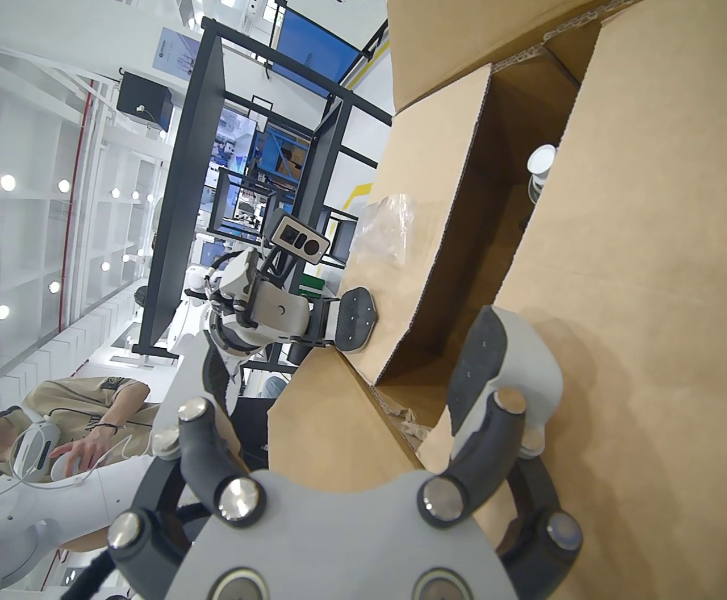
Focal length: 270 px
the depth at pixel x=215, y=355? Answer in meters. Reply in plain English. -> It's 0.098 meters away.
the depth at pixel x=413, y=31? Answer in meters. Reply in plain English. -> It's 0.194 meters away.
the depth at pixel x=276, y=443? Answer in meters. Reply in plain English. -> It's 0.263 meters away.
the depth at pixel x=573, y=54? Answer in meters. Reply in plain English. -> It's 0.118 meters away.
